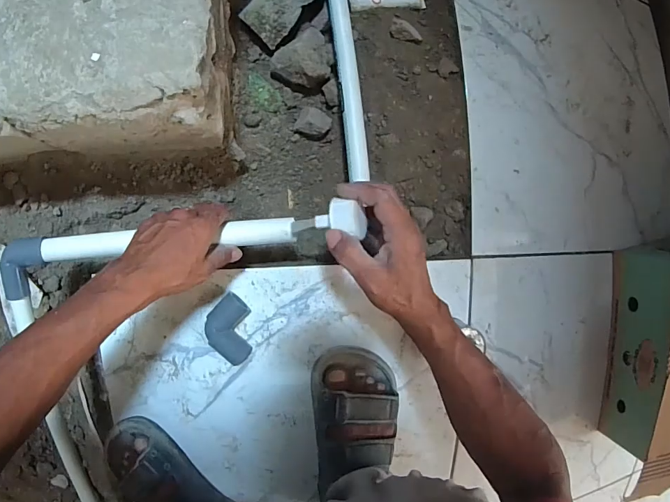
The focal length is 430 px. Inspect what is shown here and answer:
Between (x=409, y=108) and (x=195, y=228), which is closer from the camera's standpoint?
(x=195, y=228)

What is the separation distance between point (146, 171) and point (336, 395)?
37.2cm

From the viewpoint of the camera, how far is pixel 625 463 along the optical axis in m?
0.710

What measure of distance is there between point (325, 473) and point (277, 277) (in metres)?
0.270

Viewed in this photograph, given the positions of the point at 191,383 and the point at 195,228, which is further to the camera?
the point at 191,383

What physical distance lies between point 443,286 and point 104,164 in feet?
1.586

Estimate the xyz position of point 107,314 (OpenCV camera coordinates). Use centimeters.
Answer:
(-17.9, 5.0, 30.4)

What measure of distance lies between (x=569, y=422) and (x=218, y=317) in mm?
638

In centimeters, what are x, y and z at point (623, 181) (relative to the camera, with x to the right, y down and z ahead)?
(50.3, -12.2, 61.5)

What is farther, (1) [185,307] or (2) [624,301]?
(2) [624,301]

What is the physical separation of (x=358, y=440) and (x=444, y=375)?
0.181 meters

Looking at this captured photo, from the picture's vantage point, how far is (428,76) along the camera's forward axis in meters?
0.551

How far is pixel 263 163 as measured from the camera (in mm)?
581

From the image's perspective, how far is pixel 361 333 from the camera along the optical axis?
55.3cm

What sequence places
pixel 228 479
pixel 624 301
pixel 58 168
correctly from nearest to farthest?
1. pixel 58 168
2. pixel 228 479
3. pixel 624 301

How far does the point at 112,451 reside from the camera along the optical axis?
48.3 centimetres

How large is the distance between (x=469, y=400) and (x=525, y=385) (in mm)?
314

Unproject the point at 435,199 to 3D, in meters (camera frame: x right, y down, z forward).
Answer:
(0.141, -0.071, 0.584)

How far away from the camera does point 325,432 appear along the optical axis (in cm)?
51.0

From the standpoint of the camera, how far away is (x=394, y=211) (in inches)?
14.32

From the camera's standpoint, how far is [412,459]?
0.588 m

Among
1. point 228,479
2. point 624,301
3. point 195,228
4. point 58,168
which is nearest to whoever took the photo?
point 195,228

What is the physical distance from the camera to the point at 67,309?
29.0cm
